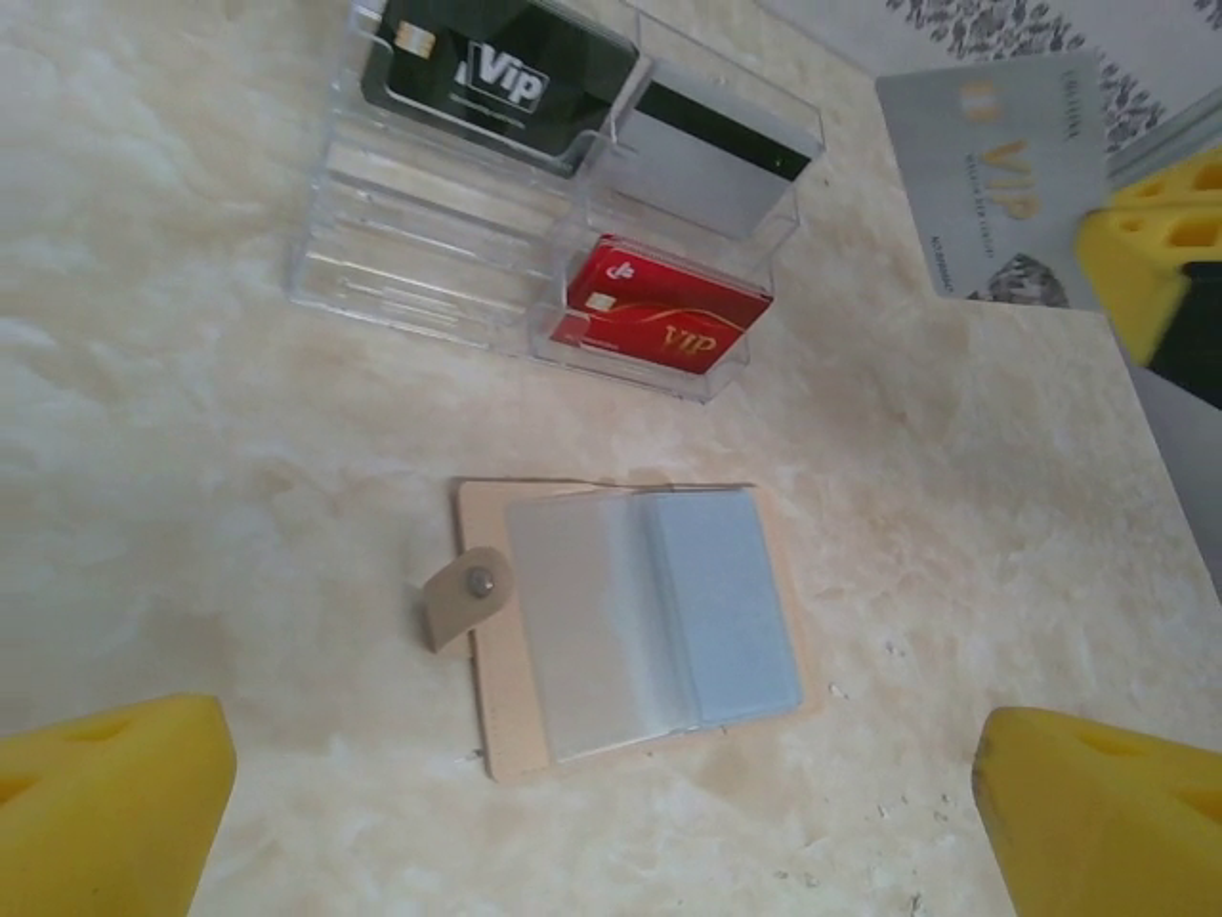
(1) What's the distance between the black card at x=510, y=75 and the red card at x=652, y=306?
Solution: 10.5 centimetres
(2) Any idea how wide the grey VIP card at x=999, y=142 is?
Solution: 4.9 centimetres
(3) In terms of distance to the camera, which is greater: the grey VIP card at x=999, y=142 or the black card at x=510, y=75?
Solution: the black card
